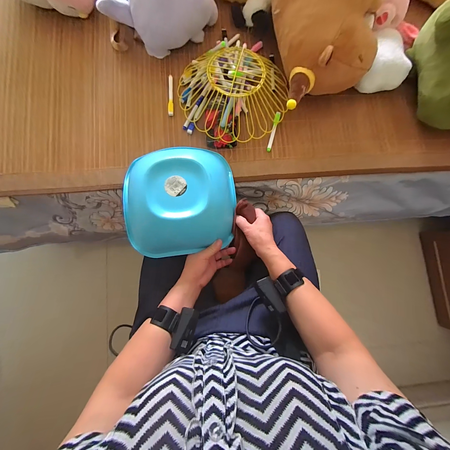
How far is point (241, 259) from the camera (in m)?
0.50
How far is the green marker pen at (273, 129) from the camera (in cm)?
54.4
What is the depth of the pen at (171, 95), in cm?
53.9
